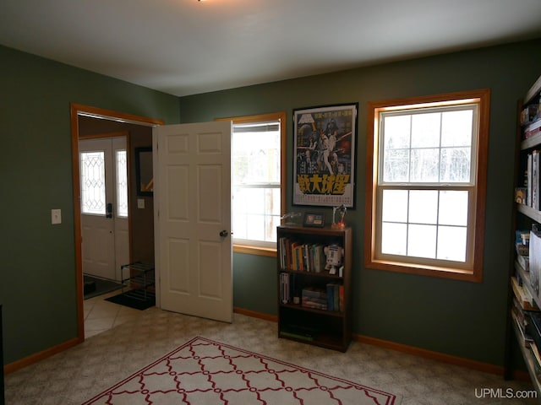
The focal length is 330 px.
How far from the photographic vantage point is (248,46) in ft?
8.12

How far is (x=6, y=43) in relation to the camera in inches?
93.6

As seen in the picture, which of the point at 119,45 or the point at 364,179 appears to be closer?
the point at 119,45

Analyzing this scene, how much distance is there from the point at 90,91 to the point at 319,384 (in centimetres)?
310

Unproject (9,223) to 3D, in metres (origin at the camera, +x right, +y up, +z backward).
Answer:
(-1.95, -0.15, -2.49)

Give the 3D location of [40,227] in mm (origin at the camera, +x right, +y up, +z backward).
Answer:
(-1844, -200, -2682)

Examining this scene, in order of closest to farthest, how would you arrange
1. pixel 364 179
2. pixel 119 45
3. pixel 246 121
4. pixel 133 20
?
pixel 133 20, pixel 119 45, pixel 364 179, pixel 246 121

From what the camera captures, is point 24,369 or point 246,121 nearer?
point 24,369

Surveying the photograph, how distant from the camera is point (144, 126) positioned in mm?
3912

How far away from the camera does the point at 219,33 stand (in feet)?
7.37

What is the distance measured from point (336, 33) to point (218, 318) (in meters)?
2.80

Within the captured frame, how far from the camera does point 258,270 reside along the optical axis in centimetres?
354

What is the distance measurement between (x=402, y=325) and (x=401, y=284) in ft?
1.15

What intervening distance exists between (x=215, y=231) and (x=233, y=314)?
0.94 meters

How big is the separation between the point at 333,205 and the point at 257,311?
143 cm

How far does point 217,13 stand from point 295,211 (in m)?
1.88

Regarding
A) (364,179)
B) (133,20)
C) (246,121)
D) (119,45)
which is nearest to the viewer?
(133,20)

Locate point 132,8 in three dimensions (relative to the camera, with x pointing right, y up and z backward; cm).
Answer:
(-80, 112, -192)

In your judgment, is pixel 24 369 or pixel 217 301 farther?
pixel 217 301

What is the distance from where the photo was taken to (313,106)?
10.3 feet

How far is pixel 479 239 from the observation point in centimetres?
254

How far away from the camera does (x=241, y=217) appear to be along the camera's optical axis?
3.73m

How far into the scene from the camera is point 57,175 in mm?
2785
